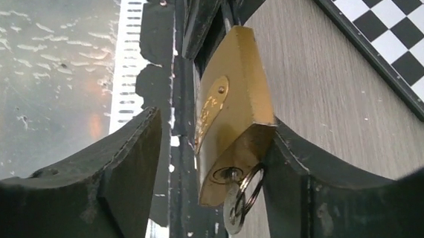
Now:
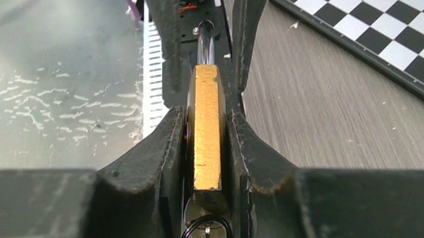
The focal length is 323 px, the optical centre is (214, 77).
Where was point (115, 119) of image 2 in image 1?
[84, 60]
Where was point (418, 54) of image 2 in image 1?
[408, 50]
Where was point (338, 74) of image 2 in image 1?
[326, 53]
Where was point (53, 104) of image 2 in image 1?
[11, 30]
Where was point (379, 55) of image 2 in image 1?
[372, 43]
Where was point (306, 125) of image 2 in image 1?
[285, 102]
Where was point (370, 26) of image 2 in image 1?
[370, 9]
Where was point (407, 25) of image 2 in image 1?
[406, 16]
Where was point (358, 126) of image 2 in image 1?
[333, 111]
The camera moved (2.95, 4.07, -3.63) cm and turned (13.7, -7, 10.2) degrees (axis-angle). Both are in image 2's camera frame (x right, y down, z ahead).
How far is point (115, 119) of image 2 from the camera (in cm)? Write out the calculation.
Same point in image 1: (84, 60)
Lens distortion: small
Corrected for the turn = (84, 60) rotated by (-13.7, 7, -10.2) degrees = (131, 156)
Disparity in y = 156 - 119 = 37 px
Pixels from centre = 156 - 77 = 79 px
Depth = (focal length × move down - pixels from centre × move ahead) / disparity = (323 × 4.07 - 79 × (-3.63)) / 37 = (1314.61 - (-286.77)) / 37 = 1601.38 / 37 = 43.3 cm
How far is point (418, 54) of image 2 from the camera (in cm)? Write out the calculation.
Same point in image 1: (408, 50)
Lens distortion: small
Corrected for the turn = (408, 50) rotated by (-13.7, 7, -10.2) degrees = (463, 88)
Disparity in x = 463 - 418 = 45 px
Pixels from centre = 463 - 214 = 249 px
Depth = (focal length × move right - pixels from centre × move ahead) / disparity = (323 × 2.95 - 249 × (-3.63)) / 45 = (952.85 - (-903.87)) / 45 = 1856.72 / 45 = 41.3 cm
